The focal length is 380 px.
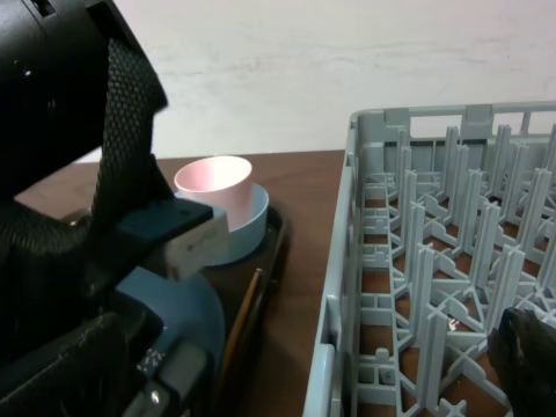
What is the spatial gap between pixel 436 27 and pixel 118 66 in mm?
509

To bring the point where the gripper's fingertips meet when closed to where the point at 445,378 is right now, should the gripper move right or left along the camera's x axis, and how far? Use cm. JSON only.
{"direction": "right", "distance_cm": 10.0}

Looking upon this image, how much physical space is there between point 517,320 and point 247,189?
0.298 metres

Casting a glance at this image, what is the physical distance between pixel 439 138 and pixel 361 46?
7.14 inches

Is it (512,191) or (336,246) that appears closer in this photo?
(336,246)

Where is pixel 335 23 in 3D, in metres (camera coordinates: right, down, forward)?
(0.081, -0.258, 0.518)

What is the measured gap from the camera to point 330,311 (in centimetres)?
18.9

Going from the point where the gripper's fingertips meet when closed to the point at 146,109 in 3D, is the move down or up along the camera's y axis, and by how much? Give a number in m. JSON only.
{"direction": "up", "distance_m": 0.067}

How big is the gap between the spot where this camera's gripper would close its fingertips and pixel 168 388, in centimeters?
7.9

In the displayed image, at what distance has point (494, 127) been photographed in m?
0.434

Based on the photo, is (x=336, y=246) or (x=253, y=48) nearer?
(x=336, y=246)

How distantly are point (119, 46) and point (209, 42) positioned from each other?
48.9cm

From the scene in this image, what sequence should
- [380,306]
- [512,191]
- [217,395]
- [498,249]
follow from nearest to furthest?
1. [217,395]
2. [380,306]
3. [498,249]
4. [512,191]

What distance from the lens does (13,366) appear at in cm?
6.9

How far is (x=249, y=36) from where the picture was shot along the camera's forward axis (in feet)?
1.786

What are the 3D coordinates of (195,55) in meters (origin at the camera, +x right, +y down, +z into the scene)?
(-0.123, -0.230, 0.571)

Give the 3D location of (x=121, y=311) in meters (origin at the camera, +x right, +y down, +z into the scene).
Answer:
(-0.061, 0.040, 0.150)

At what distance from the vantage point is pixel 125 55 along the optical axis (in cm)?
11.5

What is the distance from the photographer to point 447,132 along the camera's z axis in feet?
1.395

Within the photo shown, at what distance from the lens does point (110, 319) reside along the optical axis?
0.093 m

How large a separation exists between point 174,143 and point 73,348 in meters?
0.604

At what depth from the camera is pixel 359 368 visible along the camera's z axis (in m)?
0.246

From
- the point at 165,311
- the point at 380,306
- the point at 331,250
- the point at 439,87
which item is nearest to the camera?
the point at 331,250

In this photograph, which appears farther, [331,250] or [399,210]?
[399,210]

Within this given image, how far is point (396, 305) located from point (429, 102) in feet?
1.216

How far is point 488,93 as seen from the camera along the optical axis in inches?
20.70

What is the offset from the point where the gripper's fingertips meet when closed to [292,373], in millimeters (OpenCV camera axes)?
(4, 85, 176)
